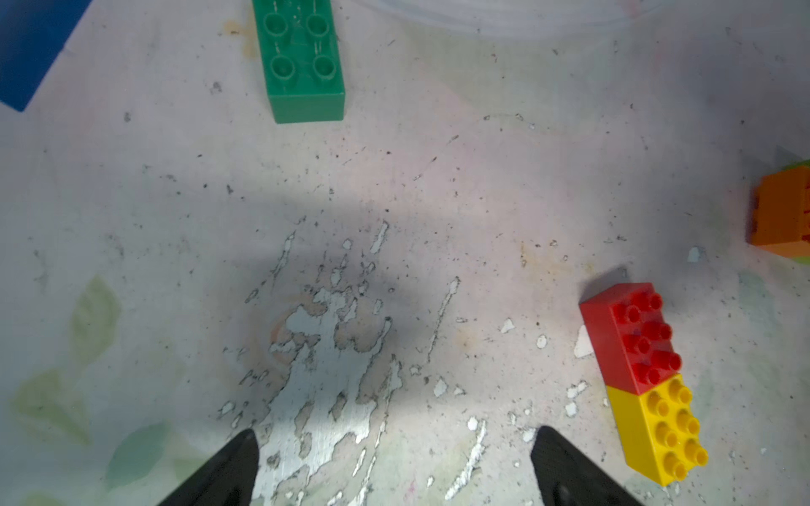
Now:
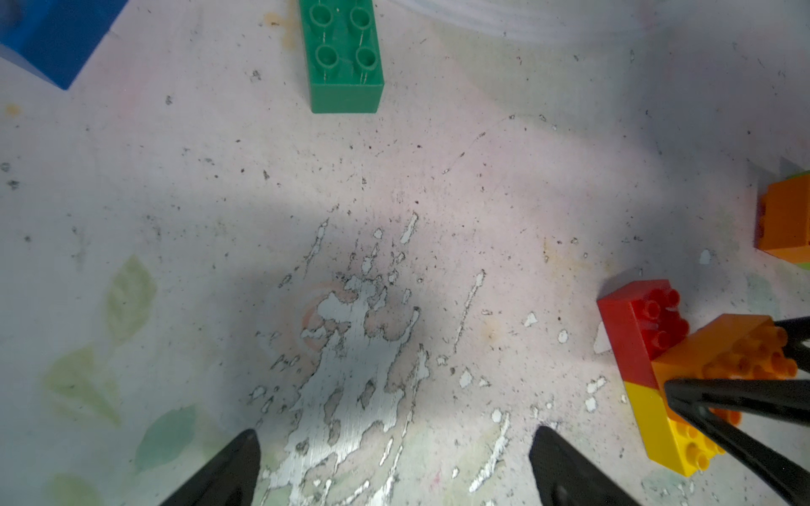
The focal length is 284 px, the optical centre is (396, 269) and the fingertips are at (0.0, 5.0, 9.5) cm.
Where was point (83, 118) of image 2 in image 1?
[41, 139]
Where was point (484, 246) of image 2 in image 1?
[458, 252]
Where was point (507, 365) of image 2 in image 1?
[483, 372]
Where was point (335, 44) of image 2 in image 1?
[291, 53]
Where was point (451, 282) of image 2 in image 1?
[424, 290]
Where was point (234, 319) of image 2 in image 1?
[201, 336]
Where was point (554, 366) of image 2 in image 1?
[533, 372]
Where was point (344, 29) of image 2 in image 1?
[301, 37]
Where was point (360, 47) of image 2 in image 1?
[318, 56]
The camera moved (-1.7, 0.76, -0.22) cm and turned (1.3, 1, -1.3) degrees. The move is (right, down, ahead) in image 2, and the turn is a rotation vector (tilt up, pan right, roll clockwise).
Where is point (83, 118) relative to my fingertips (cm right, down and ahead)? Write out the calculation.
Match in image 1: (41, 139)
Lens distortion: small
Corrected for the turn = (41, 139) rotated by (-1.3, -1, 1.3) degrees = (35, 136)
Disparity in x = 35 - 83 = -48 px
Pixels from centre = 35 - 396 = -361 px
Depth = (focal length × move right - pixels from centre × move ahead) / disparity = (284 × (-1.7) - (-361) × (-0.22)) / (-48) = (-482.8 - 79.42) / (-48) = -562.22 / (-48) = 11.7 cm
Right of the camera ≈ -12.8 cm
Down from the camera ≈ -5.9 cm
Offset = (right, down, depth) - fingertips = (-12.8, -5.9, 11.7) - (0.0, 5.0, 9.5) = (-12.8, -10.9, 2.2) cm
Is that point where the fingertips would close? no
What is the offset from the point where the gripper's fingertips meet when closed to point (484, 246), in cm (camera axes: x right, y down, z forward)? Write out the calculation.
Match in image 1: (458, 252)
Lens distortion: small
Corrected for the turn = (458, 252) rotated by (-1.3, -1, 1.3) degrees = (453, 260)
Disparity in x = 453 - 484 = -31 px
Pixels from centre = 453 - 396 = 57 px
Depth = (focal length × move right - pixels from centre × move ahead) / disparity = (284 × (-1.7) - 57 × (-0.22)) / (-31) = (-482.8 - (-12.54)) / (-31) = -470.26 / (-31) = 15.2 cm
Right of the camera = (x - centre x) × depth / focal length = (484 - 396) × 15.2 / 284 = 4.7 cm
Down from the camera = (y - centre y) × depth / focal length = (246 - 269) × 15.2 / 284 = -1.2 cm
Offset = (right, down, depth) - fingertips = (4.7, -1.2, 15.2) - (0.0, 5.0, 9.5) = (4.7, -6.2, 5.7) cm
Is that point where the fingertips would close? no
